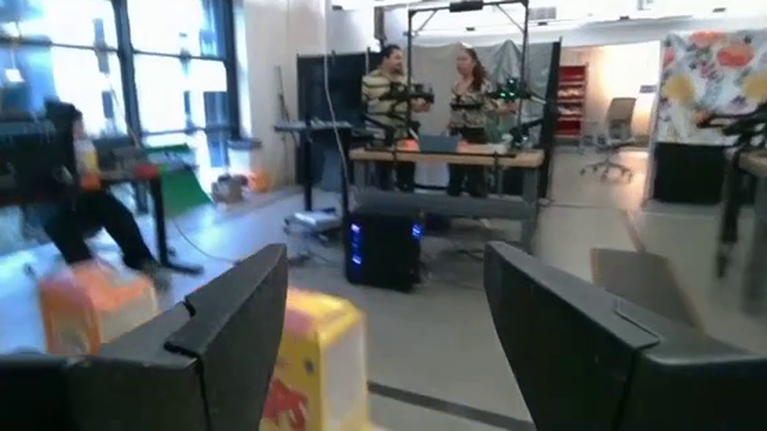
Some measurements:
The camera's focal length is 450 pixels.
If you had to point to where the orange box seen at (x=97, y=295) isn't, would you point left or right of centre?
right
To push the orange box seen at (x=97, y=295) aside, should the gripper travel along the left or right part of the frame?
left
